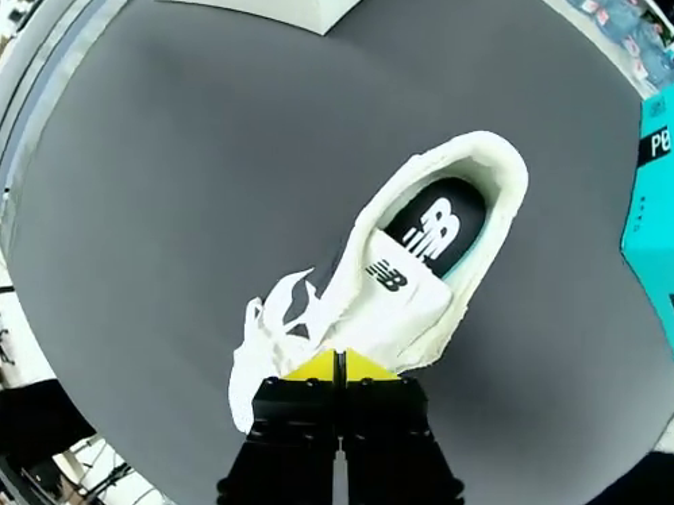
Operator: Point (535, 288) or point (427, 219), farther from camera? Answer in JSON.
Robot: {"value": "point (535, 288)"}
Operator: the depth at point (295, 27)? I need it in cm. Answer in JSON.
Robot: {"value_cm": 23.8}
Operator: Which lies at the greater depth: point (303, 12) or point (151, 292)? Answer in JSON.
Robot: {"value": "point (151, 292)"}
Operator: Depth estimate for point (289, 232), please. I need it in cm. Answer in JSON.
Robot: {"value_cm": 24.2}
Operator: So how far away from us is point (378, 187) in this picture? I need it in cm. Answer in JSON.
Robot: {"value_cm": 23.4}
